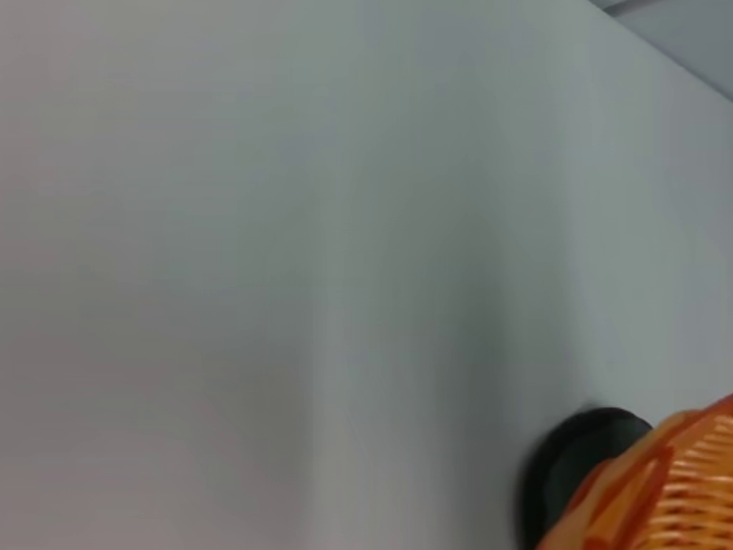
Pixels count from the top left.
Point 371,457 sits 36.7 centimeters from the camera.
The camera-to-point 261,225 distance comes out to 34.3 centimeters.
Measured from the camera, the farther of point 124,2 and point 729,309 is point 729,309.
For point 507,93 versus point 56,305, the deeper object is point 507,93.
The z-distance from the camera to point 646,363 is 51.0 centimeters.
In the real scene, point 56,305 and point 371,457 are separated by 13.9 centimeters, point to point.
